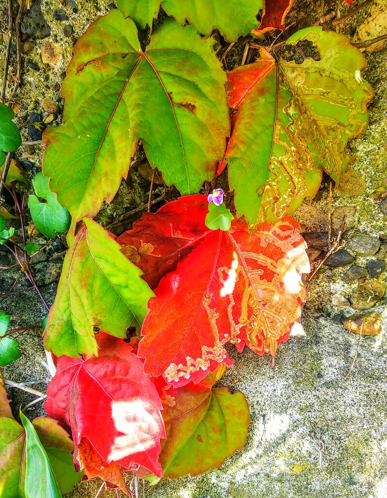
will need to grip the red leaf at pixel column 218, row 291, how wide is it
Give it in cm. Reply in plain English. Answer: The width of the red leaf at pixel column 218, row 291 is 10.7cm.
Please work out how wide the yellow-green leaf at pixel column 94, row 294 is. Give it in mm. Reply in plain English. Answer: The physical width of the yellow-green leaf at pixel column 94, row 294 comes out to 63mm.
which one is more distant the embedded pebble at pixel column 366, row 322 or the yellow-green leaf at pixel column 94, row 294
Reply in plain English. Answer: Of the embedded pebble at pixel column 366, row 322 and the yellow-green leaf at pixel column 94, row 294, the one sitting further away is the embedded pebble.
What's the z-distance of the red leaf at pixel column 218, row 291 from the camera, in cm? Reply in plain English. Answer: The distance from the camera to the red leaf at pixel column 218, row 291 is 20.1cm.
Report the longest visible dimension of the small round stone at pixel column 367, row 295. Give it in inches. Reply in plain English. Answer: The real-world length of the small round stone at pixel column 367, row 295 comes to approximately 0.9in.
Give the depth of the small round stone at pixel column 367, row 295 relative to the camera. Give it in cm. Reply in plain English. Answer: The range from the camera to the small round stone at pixel column 367, row 295 is 23.5cm.
